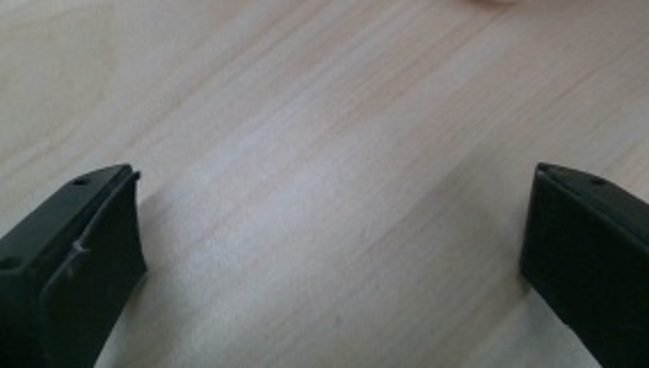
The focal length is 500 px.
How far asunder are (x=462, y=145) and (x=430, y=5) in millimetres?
38

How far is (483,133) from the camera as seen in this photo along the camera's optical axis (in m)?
0.117

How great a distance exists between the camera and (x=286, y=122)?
112 mm

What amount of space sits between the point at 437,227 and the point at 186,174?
55 mm

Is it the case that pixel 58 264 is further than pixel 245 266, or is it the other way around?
pixel 245 266

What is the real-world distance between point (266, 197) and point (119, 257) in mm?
36

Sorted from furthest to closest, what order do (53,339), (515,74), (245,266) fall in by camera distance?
(515,74)
(245,266)
(53,339)

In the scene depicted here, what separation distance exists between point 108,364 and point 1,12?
88 millimetres

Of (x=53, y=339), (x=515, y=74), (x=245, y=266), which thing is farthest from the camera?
(x=515, y=74)

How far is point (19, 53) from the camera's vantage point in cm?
11.0

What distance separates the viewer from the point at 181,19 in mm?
117

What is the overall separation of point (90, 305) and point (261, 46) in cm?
7.2

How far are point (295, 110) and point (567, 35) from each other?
7.2 centimetres

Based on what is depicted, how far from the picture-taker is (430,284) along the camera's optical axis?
10.5 centimetres

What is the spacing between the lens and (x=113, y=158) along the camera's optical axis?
105mm

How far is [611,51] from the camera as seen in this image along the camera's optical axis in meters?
0.128

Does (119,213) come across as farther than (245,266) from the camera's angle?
No

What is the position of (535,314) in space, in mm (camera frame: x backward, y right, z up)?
(-106, 43, -26)

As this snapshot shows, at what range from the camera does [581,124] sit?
120mm

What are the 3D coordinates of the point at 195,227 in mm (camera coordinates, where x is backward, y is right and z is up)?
(-103, -27, -9)

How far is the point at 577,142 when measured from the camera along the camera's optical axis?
119mm

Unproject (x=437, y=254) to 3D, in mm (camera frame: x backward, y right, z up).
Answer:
(-107, 23, -15)
